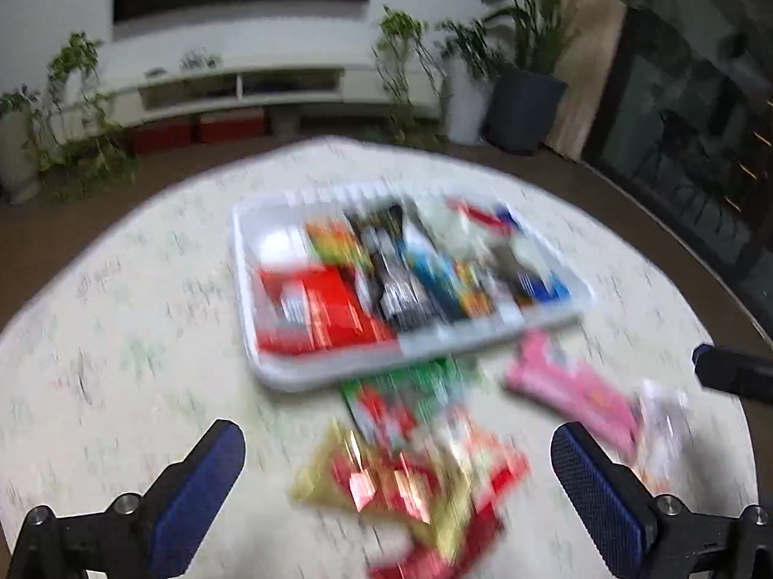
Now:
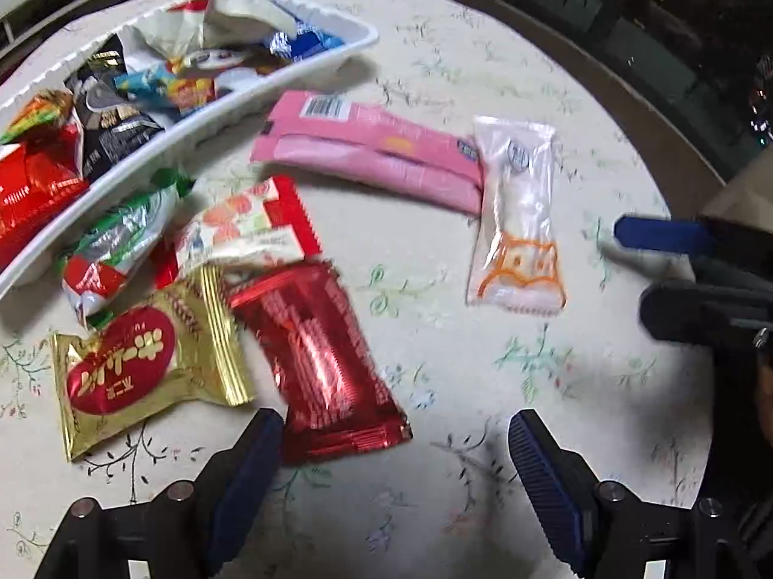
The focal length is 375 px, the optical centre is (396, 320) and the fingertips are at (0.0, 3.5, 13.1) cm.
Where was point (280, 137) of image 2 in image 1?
[526, 369]
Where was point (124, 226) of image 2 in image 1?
[413, 386]
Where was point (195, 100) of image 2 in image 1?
[478, 313]
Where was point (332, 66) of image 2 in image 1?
[565, 320]
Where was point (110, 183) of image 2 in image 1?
[415, 351]
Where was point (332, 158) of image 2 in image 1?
[555, 396]
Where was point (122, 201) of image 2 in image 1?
[413, 366]
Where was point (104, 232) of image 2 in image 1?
[397, 383]
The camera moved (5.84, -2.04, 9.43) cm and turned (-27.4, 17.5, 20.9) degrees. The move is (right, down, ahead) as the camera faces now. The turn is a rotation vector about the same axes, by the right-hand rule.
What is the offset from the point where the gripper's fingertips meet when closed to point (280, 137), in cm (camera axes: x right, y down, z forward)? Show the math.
Match in image 1: (526, 369)
Lens distortion: too large to triangulate
Depth by eye: about 17.0 cm
Right of the camera: about -6.0 cm
Down from the camera: about -9.4 cm
Offset = (right, down, depth) - fingertips = (-6.0, -9.4, 17.0) - (0.0, 3.5, 13.1) = (-6.0, -12.9, 3.9) cm
Between the fingers? no
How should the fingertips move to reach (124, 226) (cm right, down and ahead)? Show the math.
Match in image 1: (413, 386)
Lens distortion: too large to triangulate
Depth by eye: about 13.0 cm
Right of the camera: about -12.0 cm
Down from the camera: about -4.2 cm
Offset = (right, down, depth) - fingertips = (-12.0, -4.2, 13.0) - (0.0, 3.5, 13.1) = (-12.0, -7.7, -0.1) cm
Between the fingers? no
